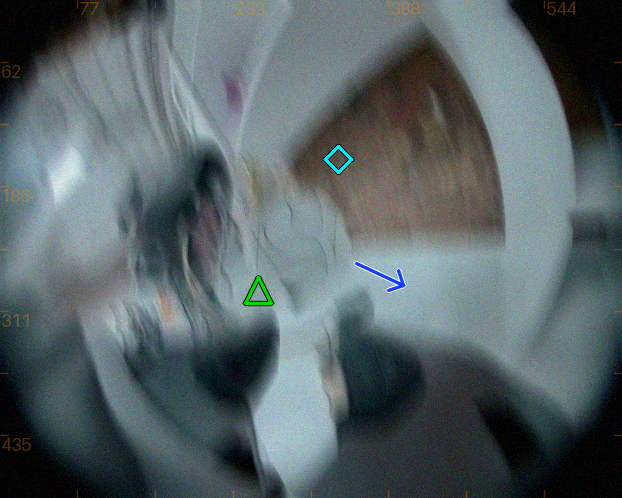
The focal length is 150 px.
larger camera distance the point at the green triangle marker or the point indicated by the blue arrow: the point at the green triangle marker
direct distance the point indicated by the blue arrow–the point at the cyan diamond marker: 445mm
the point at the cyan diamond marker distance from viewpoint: 451mm
